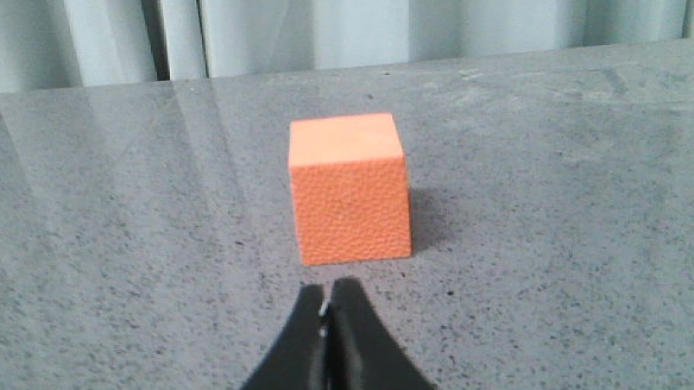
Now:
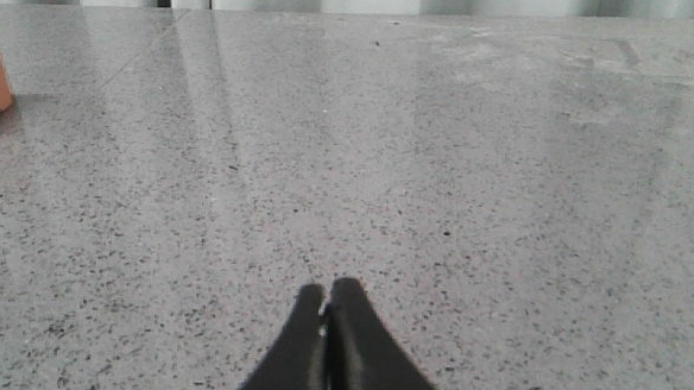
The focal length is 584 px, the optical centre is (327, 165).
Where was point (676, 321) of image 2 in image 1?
[679, 366]
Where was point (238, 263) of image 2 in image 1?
[250, 345]
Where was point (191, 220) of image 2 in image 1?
[203, 304]
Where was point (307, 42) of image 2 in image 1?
[302, 102]
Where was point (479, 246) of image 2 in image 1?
[482, 304]
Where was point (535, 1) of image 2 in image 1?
[520, 37]
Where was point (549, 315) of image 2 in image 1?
[555, 371]
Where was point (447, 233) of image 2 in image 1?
[450, 293]
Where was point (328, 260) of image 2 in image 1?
hidden
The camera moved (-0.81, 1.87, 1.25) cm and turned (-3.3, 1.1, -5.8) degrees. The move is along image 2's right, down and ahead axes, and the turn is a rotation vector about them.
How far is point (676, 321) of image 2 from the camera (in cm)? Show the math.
Match in image 1: (679, 366)
Lens distortion: small
Corrected for the turn = (679, 366) rotated by (3.3, -1.1, 5.8) degrees = (638, 360)
Shift in y = 360 - 321 = 39 px
Pixels from centre = 360 - 165 = 195 px
Depth = (focal length * move down - pixels from centre * move ahead) / shift = (584 * 1.87 - 195 * 1.25) / 39 = (1092.08 - 243.75) / 39 = 848.33 / 39 = 21.8 cm
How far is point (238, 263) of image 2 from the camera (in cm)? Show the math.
Match in image 1: (250, 345)
Lens distortion: small
Corrected for the turn = (250, 345) rotated by (3.3, -1.1, 5.8) degrees = (224, 300)
Shift in y = 300 - 263 = 37 px
Pixels from centre = 300 - 165 = 135 px
Depth = (focal length * move down - pixels from centre * move ahead) / shift = (584 * 1.87 - 135 * 1.25) / 37 = (1092.08 - 168.75) / 37 = 923.33 / 37 = 25.0 cm
